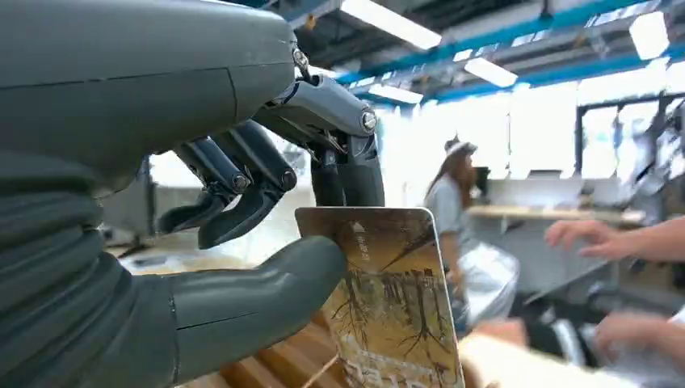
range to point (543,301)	2.05 m.
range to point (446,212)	1.79 m.
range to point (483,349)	0.47 m.
